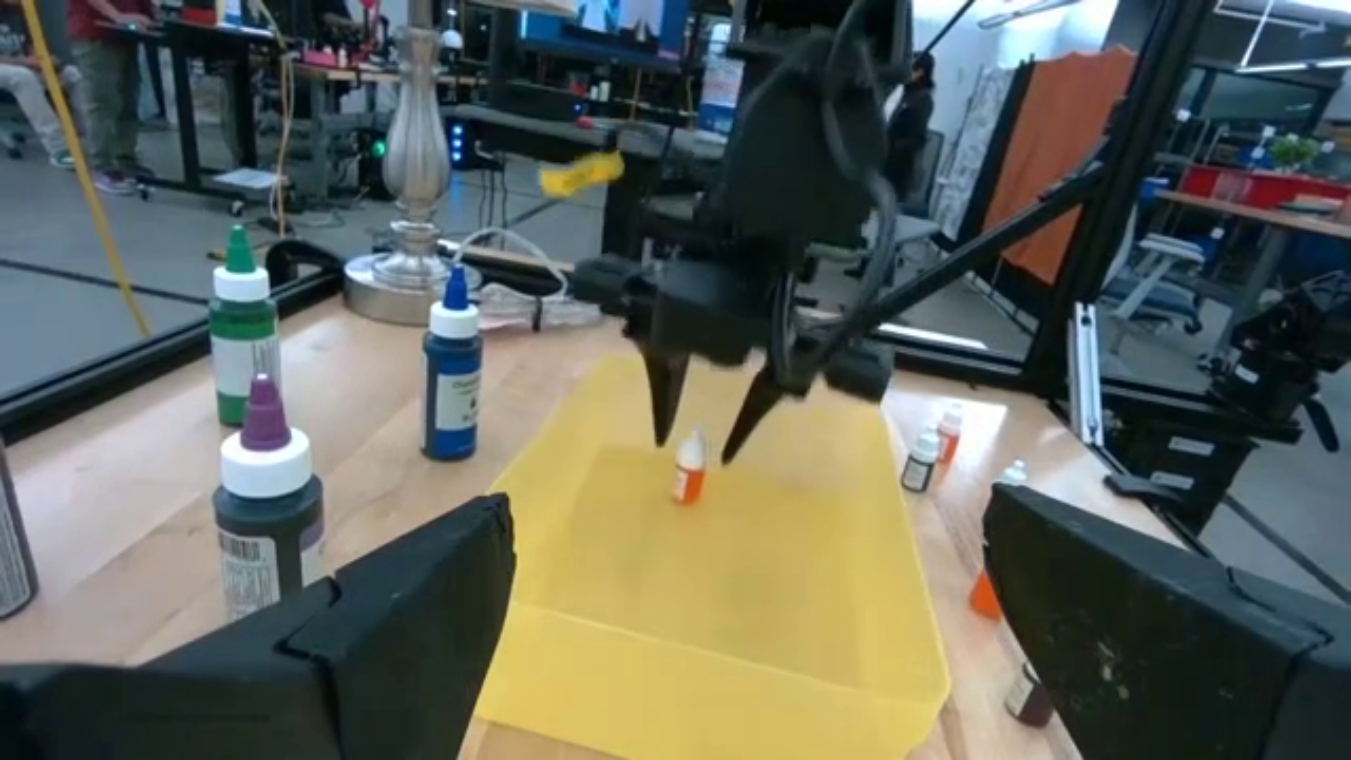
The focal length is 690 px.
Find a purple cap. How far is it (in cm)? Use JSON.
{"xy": [264, 435], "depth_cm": 23.0}
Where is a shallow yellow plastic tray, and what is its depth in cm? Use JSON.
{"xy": [720, 634], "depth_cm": 32.7}
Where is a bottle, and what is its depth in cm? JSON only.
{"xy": [269, 495], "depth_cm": 23.4}
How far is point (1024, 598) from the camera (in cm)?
9.4
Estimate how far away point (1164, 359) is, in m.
3.483
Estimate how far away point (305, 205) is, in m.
3.635
